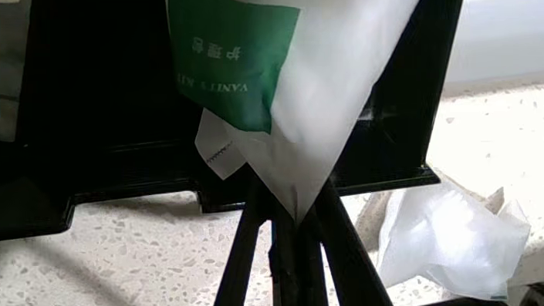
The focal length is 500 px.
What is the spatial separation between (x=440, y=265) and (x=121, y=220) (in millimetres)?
144

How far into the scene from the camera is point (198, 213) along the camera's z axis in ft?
0.72

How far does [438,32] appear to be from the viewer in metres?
0.17

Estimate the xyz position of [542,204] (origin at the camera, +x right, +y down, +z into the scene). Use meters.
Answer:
(0.144, 0.028, 0.272)

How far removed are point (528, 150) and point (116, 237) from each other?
200 millimetres

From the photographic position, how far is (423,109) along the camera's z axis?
179mm

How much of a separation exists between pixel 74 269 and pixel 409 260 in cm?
15.2

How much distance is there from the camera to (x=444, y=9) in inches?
6.29

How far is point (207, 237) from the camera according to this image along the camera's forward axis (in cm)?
22.7

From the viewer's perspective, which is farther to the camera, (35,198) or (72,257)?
(72,257)

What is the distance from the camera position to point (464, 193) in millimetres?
229

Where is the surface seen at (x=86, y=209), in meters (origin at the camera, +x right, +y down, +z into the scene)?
(-0.078, 0.024, 0.206)

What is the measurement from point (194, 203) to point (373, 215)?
8.2 cm

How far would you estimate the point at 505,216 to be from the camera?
0.806ft

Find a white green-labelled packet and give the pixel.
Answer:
(295,35)

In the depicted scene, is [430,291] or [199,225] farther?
[430,291]

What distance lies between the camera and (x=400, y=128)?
0.19 meters
